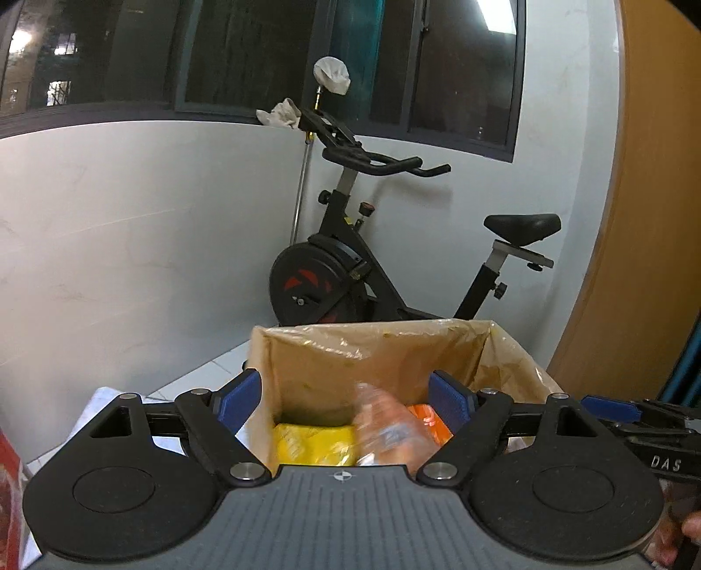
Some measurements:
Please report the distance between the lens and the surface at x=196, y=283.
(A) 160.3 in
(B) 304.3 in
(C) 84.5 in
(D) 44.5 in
(D) 44.5 in
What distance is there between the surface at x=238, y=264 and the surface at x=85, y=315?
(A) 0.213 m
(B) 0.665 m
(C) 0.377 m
(B) 0.665 m
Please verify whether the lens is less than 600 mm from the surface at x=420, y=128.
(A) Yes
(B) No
(B) No
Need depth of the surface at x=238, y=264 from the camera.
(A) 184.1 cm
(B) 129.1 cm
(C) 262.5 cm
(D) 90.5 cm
(B) 129.1 cm
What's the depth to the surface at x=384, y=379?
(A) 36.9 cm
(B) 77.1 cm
(A) 36.9 cm
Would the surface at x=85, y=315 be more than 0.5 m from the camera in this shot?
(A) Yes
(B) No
(A) Yes
